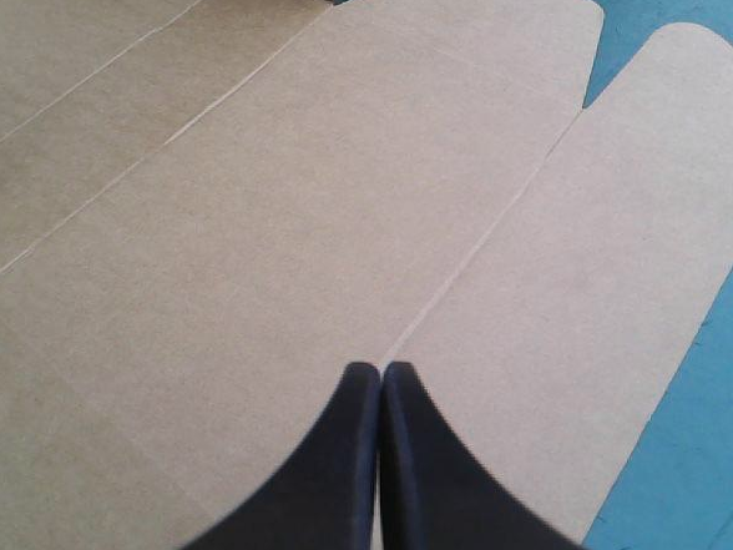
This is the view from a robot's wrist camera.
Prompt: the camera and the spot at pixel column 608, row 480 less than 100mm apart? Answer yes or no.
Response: no

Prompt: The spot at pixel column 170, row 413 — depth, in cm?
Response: 26.9

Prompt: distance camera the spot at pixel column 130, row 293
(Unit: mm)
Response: 304

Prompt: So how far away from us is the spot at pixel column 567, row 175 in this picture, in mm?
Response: 320

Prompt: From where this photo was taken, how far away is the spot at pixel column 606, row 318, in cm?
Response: 27.5

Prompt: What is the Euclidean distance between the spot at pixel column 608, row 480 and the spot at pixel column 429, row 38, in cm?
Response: 27.9

